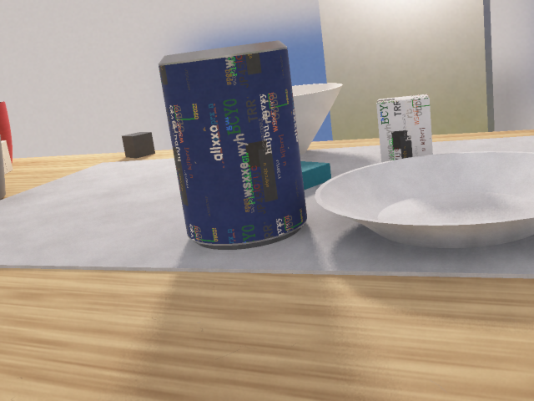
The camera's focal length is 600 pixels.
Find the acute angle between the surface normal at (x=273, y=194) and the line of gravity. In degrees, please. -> 90 degrees
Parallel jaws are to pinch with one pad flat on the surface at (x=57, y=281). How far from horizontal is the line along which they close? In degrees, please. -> 90 degrees
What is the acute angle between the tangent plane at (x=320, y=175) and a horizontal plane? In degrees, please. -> 90 degrees
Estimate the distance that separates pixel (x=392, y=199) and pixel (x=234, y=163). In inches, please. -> 4.4 inches
